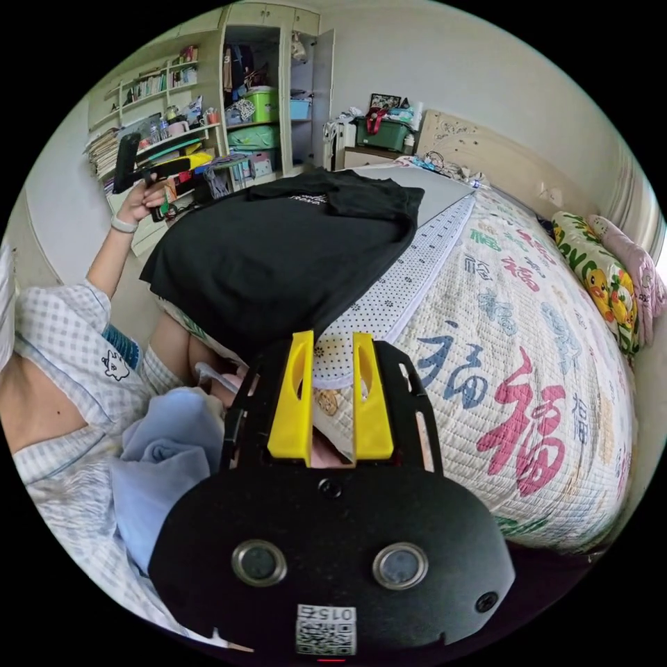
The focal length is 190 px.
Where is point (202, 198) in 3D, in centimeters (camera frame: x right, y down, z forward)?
(-152.7, -160.9, 161.7)

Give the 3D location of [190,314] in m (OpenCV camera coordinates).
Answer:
(-0.263, -0.042, 0.301)

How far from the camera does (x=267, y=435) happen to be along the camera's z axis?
6.3 cm

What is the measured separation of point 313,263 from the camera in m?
0.263

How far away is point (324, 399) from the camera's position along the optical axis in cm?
20.3

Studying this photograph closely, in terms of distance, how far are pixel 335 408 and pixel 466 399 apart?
0.145 meters

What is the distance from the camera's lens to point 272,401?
7.4 centimetres

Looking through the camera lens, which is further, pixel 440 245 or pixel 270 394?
pixel 440 245

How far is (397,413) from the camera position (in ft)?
0.230

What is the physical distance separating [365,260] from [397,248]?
0.068 metres

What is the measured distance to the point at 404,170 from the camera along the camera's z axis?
87.3cm

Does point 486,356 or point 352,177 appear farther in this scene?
point 352,177

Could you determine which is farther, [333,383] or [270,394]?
[333,383]

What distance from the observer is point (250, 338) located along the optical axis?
23.9cm

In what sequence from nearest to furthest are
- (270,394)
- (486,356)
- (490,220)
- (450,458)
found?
(270,394) → (450,458) → (486,356) → (490,220)

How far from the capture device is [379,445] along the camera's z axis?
6.0cm

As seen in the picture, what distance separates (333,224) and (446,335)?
11.00 inches

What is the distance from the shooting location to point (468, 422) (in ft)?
0.566

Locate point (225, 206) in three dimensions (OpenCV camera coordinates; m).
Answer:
(-0.283, -0.340, 0.397)

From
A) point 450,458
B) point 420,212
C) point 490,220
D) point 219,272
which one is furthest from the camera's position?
point 490,220

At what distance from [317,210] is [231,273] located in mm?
243

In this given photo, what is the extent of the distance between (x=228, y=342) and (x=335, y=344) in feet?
0.558

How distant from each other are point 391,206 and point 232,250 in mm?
372
